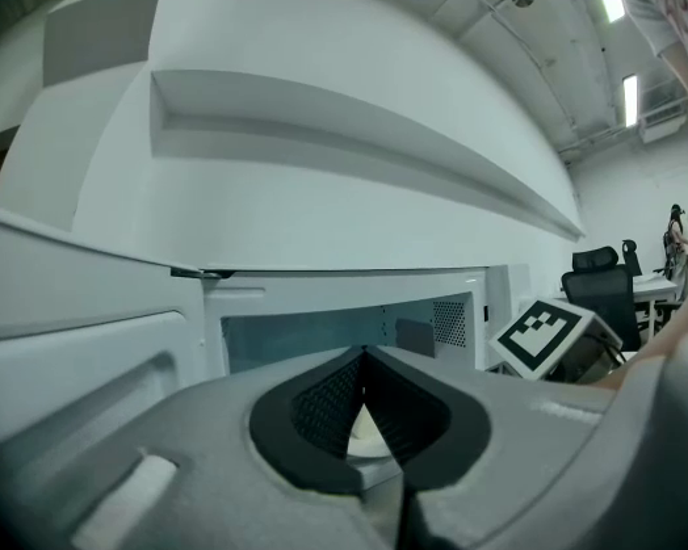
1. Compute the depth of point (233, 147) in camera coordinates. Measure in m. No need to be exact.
0.44 m
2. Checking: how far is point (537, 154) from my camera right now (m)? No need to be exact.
1.09 m
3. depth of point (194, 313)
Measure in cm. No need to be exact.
10 cm
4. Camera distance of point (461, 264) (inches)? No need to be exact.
28 in
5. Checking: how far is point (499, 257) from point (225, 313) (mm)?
1138 mm
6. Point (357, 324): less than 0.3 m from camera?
no
